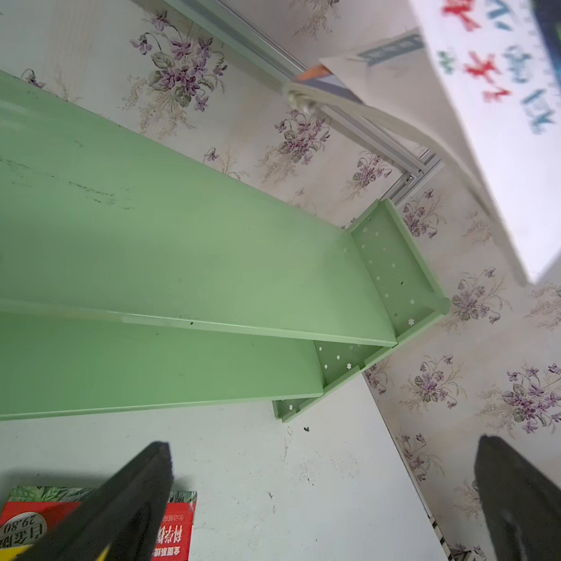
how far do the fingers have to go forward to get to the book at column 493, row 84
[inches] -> approximately 3.6 in
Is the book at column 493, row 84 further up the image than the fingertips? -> yes
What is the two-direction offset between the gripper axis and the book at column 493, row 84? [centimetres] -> right 7.0 cm, up 9.6 cm
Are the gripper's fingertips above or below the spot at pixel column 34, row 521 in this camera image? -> above
